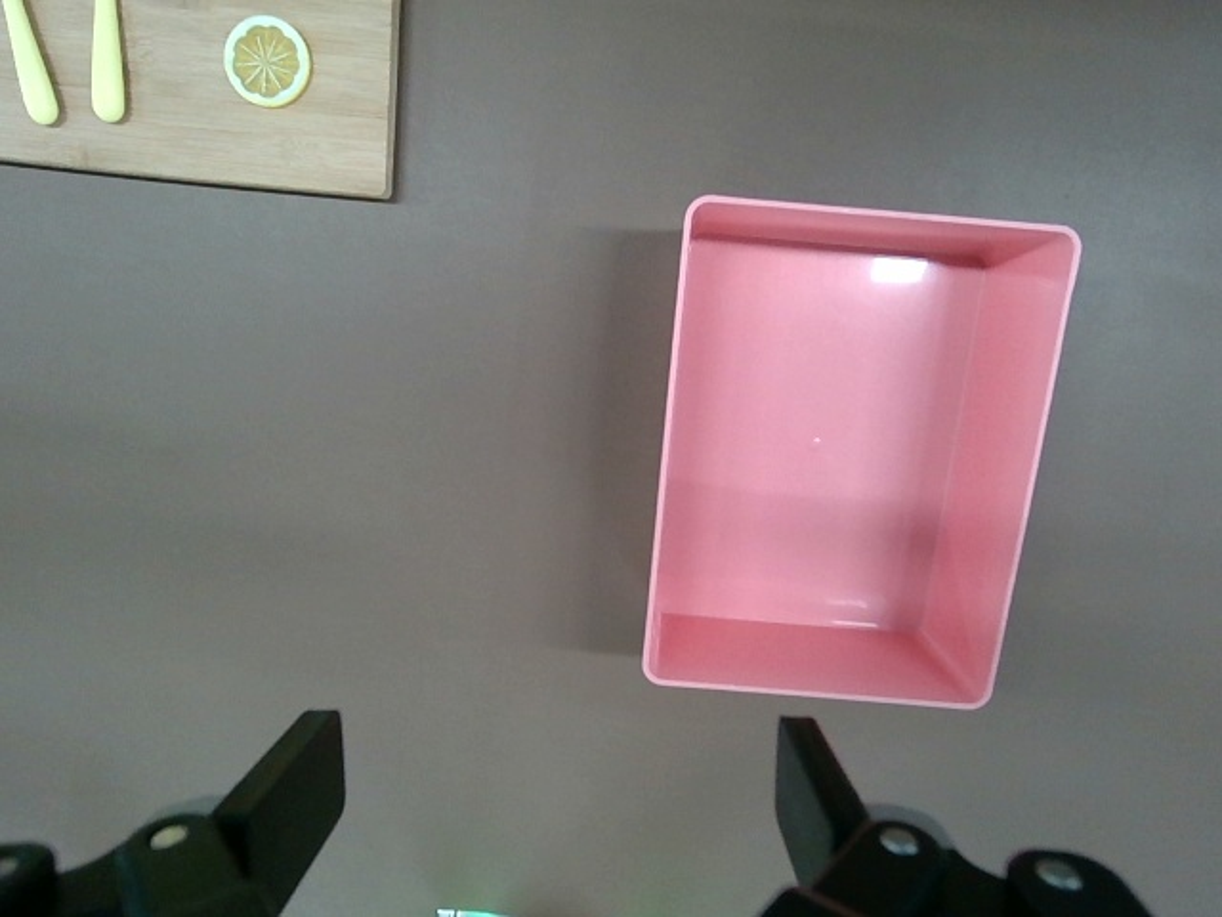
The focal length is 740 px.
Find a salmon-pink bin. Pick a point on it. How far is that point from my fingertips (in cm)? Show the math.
Where the fingertips would meet: at (566, 730), depth ≈ 16.4 cm
Salmon-pink bin: at (863, 358), depth ≈ 55.9 cm
Ahead = object depth − fingertip depth = 55.9 − 16.4 = 39.5 cm
Right of the fingertips ≈ 19.9 cm
Down from the fingertips ≈ -13.8 cm
Straight-line distance = √(ahead² + right² + down²) = √(39.5² + 19.9² + (-13.8)²) = 46.3 cm
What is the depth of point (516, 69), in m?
0.524
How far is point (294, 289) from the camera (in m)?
0.559
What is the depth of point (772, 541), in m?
0.589
